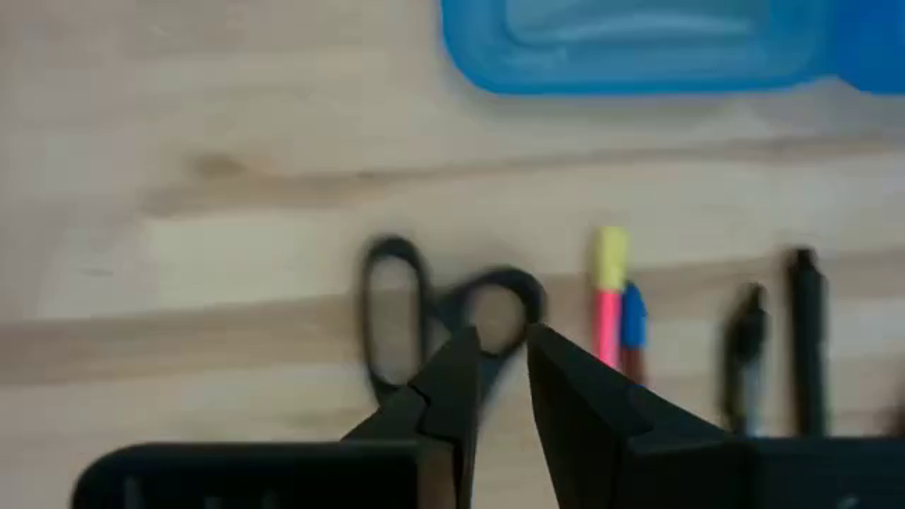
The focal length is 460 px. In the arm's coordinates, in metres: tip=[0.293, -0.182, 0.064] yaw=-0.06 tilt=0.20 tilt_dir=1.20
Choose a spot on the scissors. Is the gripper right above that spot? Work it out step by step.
Scissors: at (441, 314)
Where the gripper would land: (474, 286)
Error right in the picture ≈ -0.012 m
Error up in the picture ≈ -0.011 m
Picture right, in the arm's axes = (cos(yaw), sin(yaw)) = (cos(-0.06), sin(-0.06)) = (0.998, -0.060)
Picture up, in the arm's axes = (-sin(yaw), cos(yaw)) = (0.060, 0.998)
Move = error right × picture right + error up × picture up = -0.012 × (0.998, -0.060) + (-0.011) × (0.060, 0.998) = (-0.013, -0.010) m
New position = tip + move = (0.293, -0.182) + (-0.013, -0.010) = (0.280, -0.192) m
Distance to move = √((-0.013)² + (-0.010)²) = 0.016 m
Lined up (within 0.02 m)? 0.016 < 0.02, so yes
